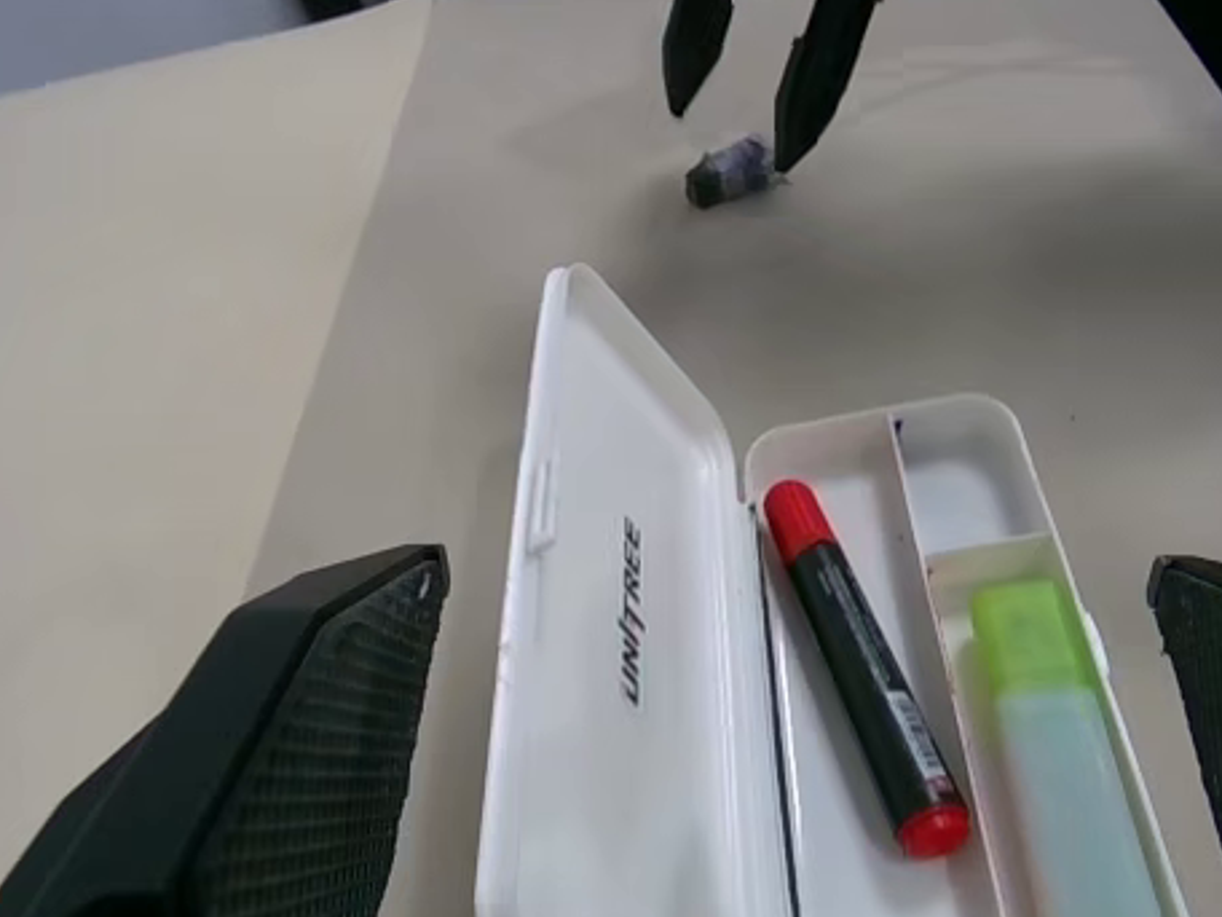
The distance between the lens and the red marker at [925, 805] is 0.23 m.
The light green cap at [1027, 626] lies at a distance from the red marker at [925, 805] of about 0.05 m.
